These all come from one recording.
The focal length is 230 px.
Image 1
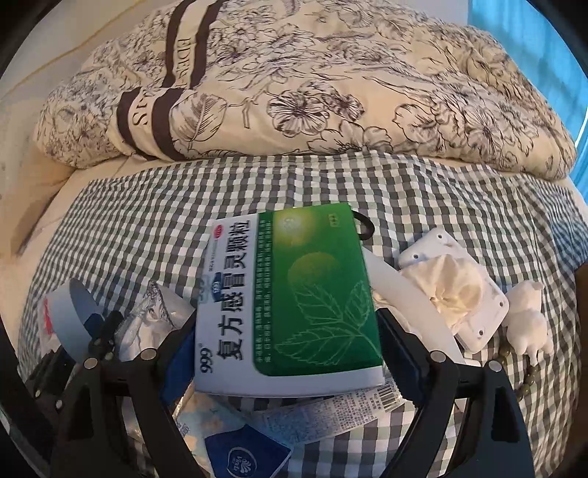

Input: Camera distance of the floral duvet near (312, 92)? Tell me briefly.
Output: It's roughly 9.3 inches from the lens.
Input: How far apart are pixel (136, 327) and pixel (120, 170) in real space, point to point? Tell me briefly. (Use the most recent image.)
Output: My estimate is 14.9 inches.
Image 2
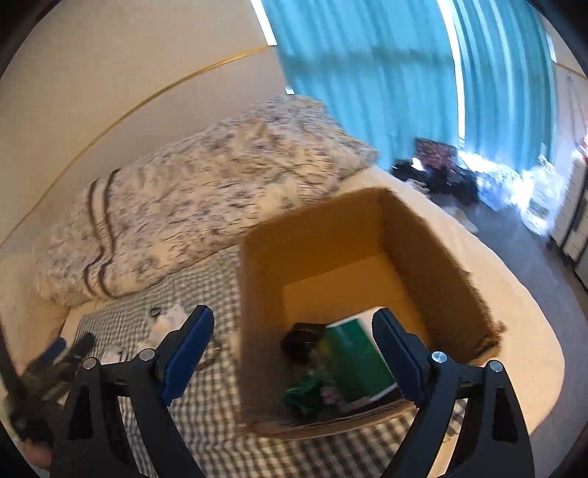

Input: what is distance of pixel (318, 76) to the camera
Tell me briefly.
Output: The depth is 42.6 inches.
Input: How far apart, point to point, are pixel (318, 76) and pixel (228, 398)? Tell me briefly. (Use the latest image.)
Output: roughly 59.5 inches
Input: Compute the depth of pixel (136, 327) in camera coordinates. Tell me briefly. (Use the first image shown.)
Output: It's about 5.0 inches away.
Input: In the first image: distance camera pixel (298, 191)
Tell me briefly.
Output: The depth is 9.3 inches.
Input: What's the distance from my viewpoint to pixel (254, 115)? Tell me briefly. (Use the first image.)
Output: Depth: 9.4 inches.
